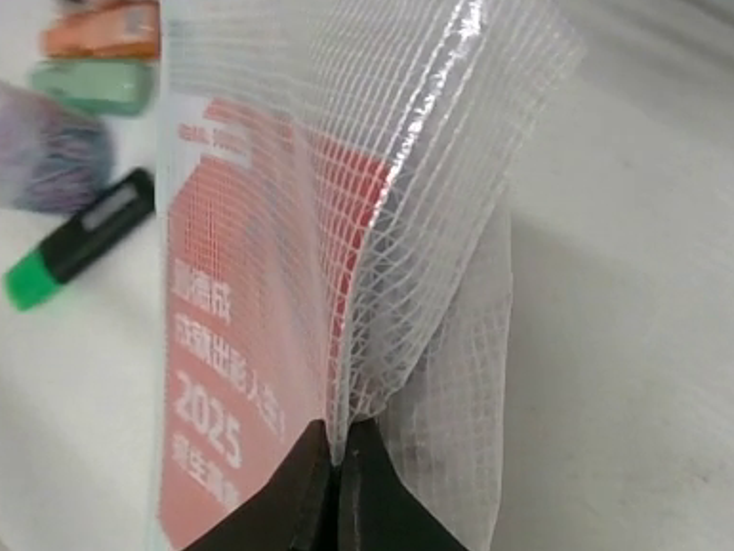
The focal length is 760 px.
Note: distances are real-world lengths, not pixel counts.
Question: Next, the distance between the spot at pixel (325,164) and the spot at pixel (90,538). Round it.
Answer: 31 centimeters.

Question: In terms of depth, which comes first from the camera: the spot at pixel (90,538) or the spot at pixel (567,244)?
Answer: The spot at pixel (567,244).

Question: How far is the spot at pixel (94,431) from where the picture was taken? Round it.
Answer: 38 centimeters.

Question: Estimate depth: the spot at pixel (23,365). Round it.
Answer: 41 centimeters.

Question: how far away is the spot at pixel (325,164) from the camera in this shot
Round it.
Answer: 14 centimeters.

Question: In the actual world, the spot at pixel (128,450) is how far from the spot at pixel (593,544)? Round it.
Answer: 23 centimeters.

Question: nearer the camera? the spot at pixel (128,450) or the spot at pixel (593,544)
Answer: The spot at pixel (593,544).

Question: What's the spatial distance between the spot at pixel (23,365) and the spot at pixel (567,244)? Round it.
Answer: 30 centimeters.

